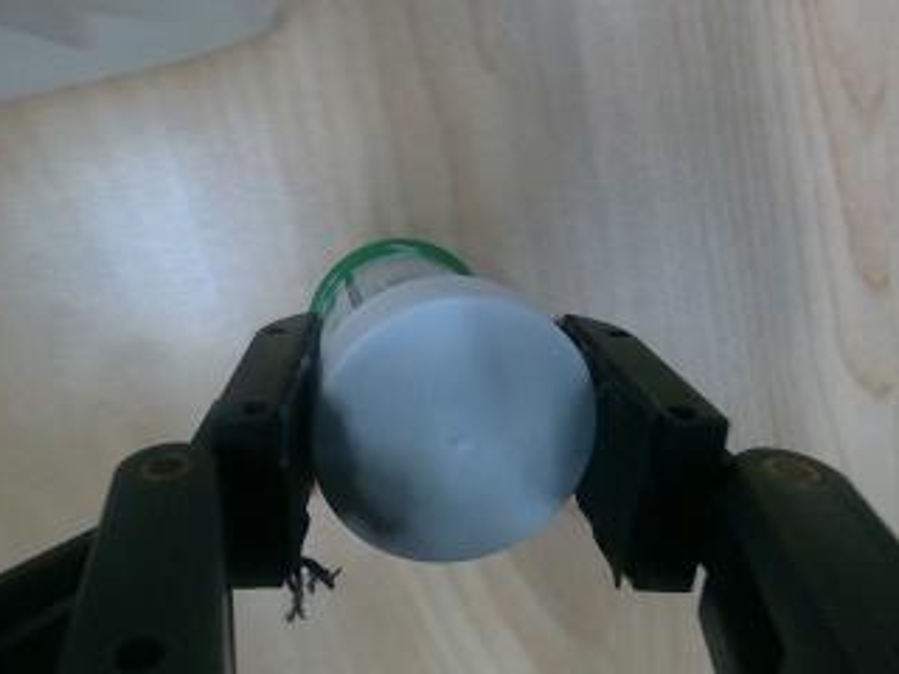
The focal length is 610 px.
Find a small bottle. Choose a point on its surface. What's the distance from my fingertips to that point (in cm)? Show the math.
Where the fingertips would meet: pixel (426, 372), depth ≈ 11.2 cm
Small bottle: pixel (456, 391), depth ≈ 7.9 cm
Ahead = object depth - fingertip depth = 7.9 - 11.2 = -3.3 cm
Right of the fingertips ≈ 0.1 cm
Down from the fingertips ≈ 0.1 cm
Distance = √(ahead² + right² + down²) = √((-3.3)² + 0.1² + 0.1²) = 3.3 cm
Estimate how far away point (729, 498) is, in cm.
6.9
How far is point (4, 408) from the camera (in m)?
0.179
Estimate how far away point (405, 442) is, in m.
0.079
